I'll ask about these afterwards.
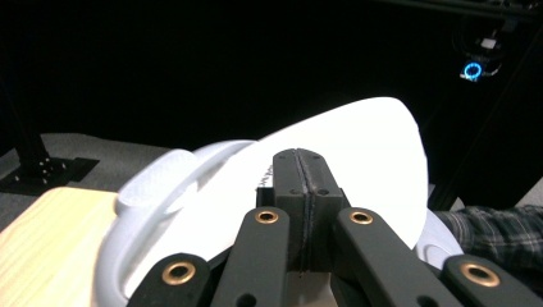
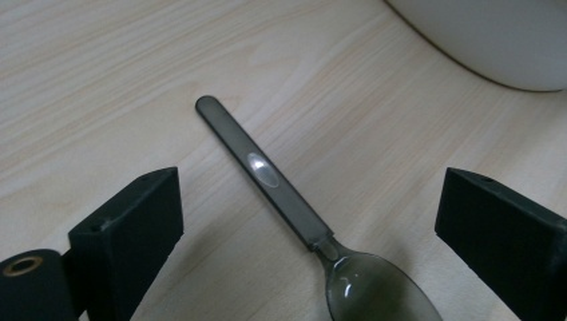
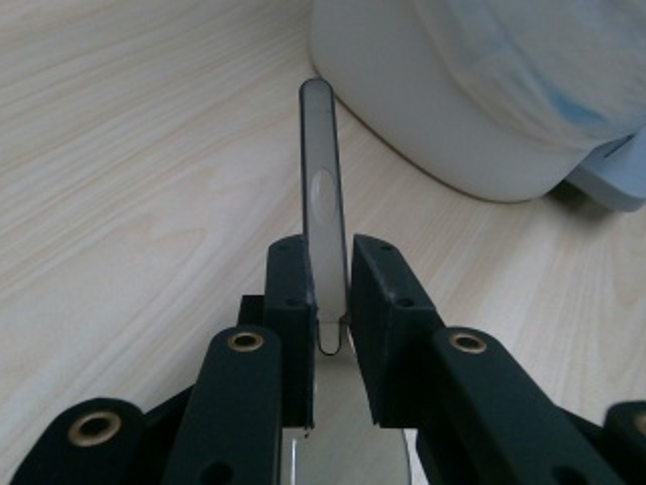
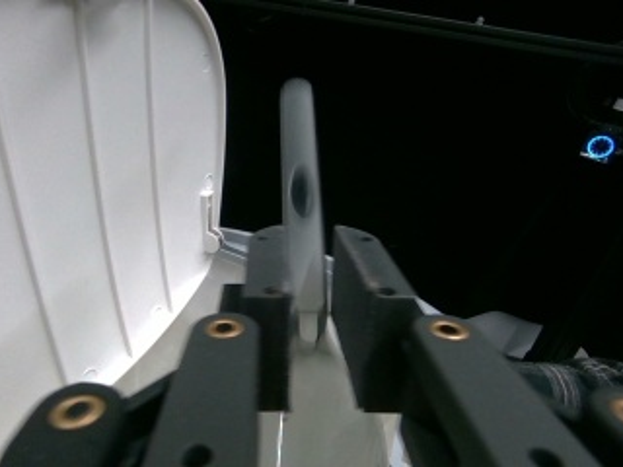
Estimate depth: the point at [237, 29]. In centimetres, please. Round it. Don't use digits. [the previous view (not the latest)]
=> twenty-eight centimetres
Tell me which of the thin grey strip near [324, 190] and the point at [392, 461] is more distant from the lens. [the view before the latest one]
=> the point at [392, 461]
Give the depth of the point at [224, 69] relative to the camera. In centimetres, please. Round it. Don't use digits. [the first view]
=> one hundred twenty-three centimetres
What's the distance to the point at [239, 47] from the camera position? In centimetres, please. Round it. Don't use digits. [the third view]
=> twenty-seven centimetres
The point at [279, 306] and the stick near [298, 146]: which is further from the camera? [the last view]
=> the stick near [298, 146]
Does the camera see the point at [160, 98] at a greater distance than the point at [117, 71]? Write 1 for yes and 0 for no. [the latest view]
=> 1
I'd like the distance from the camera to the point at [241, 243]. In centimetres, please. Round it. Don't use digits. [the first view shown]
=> six centimetres
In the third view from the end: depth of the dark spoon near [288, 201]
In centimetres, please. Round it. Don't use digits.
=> eleven centimetres
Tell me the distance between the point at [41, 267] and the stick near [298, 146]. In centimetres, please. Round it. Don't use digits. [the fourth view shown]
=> nine centimetres
